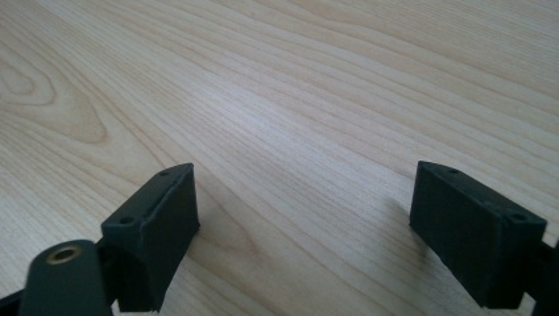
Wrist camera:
Prompt: What's the camera depth reading for the spot at pixel (466, 263)?
Response: 2.7 inches

Prompt: If I'm looking through this camera, how far away is the spot at pixel (464, 59)?
Response: 5.7 inches

Prompt: Estimate the distance from the camera to the spot at pixel (252, 241).
Response: 4.0 inches

Prompt: Estimate depth: the spot at pixel (326, 146).
Response: 4.8 inches

